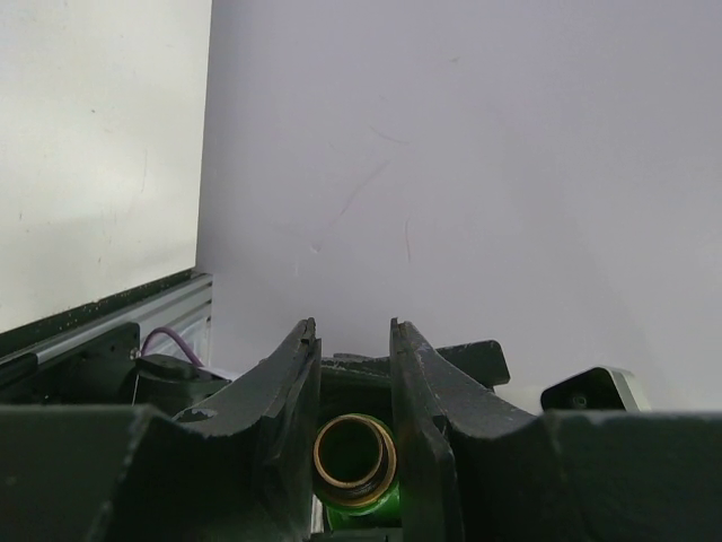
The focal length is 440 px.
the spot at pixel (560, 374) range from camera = 687 mm
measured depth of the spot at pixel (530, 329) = 675 mm
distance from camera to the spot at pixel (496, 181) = 628 mm
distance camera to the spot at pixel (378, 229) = 668 mm
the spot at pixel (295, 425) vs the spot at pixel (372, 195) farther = the spot at pixel (372, 195)
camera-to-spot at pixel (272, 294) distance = 716 mm
